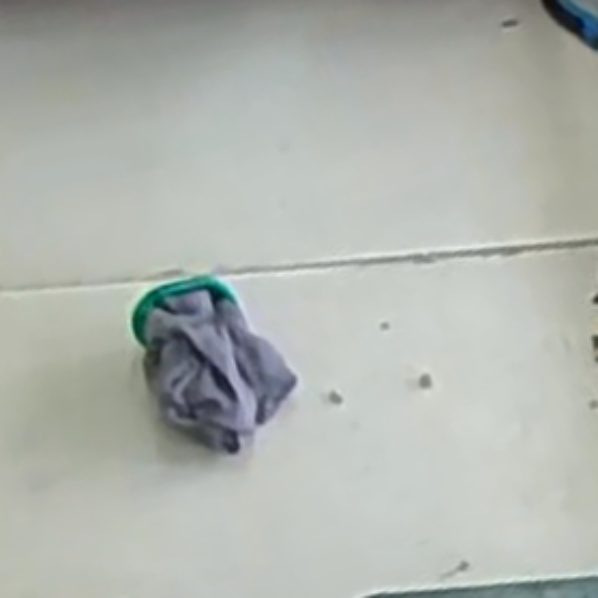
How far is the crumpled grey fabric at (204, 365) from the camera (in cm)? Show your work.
Edges: (141, 297), (251, 442)
Actual span ≈ 10.1 cm
Apparent span = √((251 − 141)² + (442 − 297)²) = 182 px
Focal length ≈ 1600 px
Distance = focal length × actual span ÷ apparent span = 1600 × 10.1 ÷ 182 = 88.8 cm
